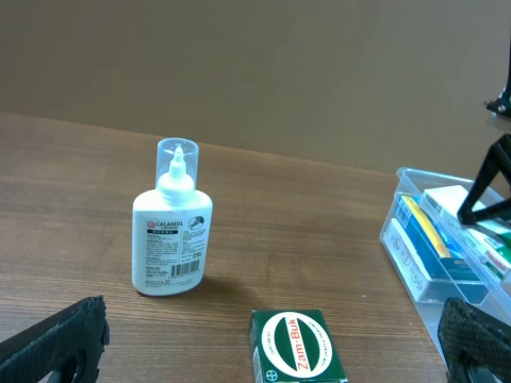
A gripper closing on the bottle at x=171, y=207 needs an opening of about 6 centimeters.
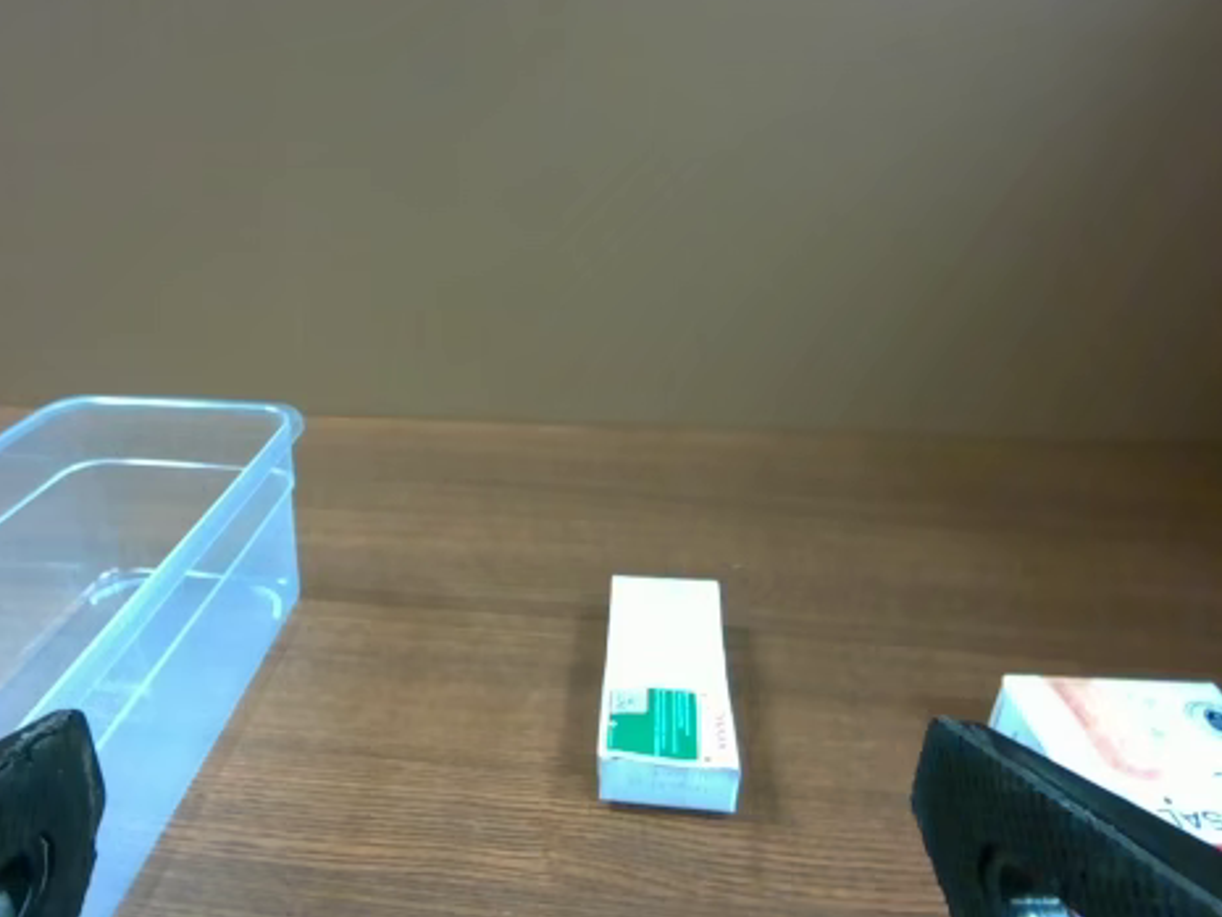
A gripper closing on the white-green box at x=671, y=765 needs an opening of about 5 centimeters.
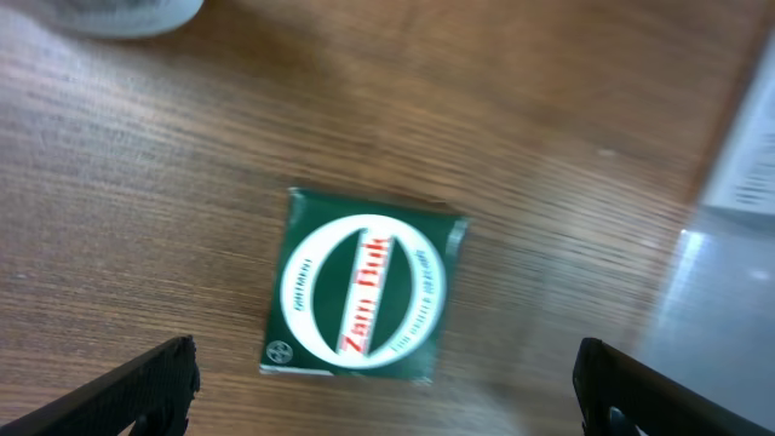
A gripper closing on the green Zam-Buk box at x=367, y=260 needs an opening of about 6 centimeters.
